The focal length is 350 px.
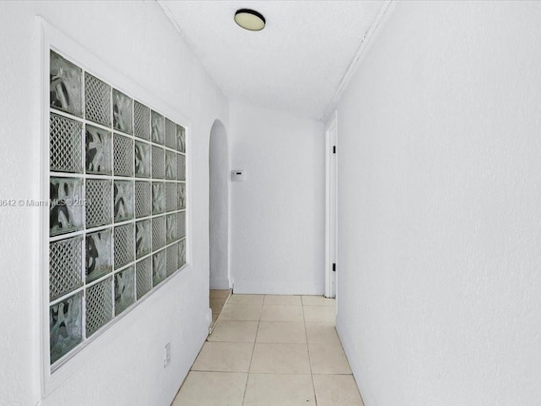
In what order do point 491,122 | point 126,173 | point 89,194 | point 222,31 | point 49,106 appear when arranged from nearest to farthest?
point 491,122, point 49,106, point 89,194, point 126,173, point 222,31

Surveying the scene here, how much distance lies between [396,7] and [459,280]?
123 centimetres

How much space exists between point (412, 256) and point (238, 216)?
309 cm

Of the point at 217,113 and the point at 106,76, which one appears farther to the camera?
the point at 217,113

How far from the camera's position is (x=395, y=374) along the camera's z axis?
1575mm

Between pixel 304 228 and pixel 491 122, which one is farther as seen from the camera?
pixel 304 228

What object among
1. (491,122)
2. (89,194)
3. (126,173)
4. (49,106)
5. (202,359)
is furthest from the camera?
(202,359)

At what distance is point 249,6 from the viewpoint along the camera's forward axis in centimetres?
182

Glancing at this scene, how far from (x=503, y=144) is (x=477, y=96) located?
0.17m

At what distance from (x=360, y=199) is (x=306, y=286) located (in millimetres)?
2296

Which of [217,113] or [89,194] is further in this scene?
[217,113]

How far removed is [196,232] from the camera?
2.62 metres

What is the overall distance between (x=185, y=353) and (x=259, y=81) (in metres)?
2.30

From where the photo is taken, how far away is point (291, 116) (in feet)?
13.9

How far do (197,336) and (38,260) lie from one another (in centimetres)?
192

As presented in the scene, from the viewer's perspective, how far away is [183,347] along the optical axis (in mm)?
2337

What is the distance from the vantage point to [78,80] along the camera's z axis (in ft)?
3.94

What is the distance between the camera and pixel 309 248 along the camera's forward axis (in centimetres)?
431

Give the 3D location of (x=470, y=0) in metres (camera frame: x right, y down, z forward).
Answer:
(0.55, -0.55, 0.95)

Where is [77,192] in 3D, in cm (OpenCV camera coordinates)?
(-66, -4, 121)

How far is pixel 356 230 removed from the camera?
2438 millimetres

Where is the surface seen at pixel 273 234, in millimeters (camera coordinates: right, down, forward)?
(36, 385, 4308)

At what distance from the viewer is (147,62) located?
68.6 inches
